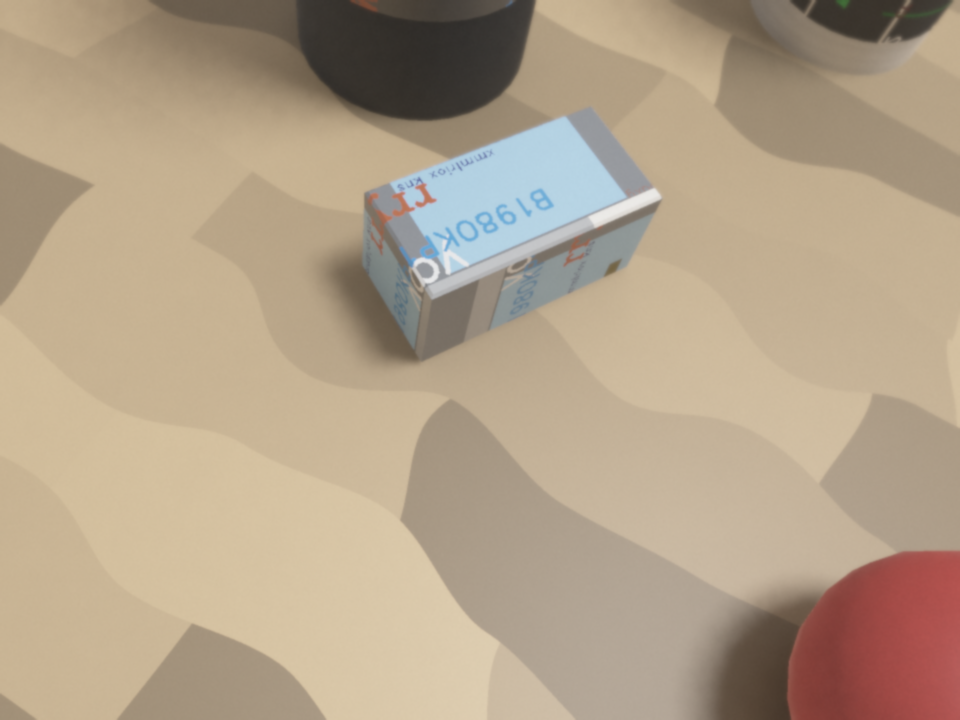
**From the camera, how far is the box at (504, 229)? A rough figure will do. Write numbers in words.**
Two hundred seventeen millimetres

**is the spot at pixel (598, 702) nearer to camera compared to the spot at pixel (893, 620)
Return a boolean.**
False

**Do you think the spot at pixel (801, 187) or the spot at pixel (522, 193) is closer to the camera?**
The spot at pixel (522, 193)

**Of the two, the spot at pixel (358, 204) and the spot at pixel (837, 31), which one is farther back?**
The spot at pixel (837, 31)

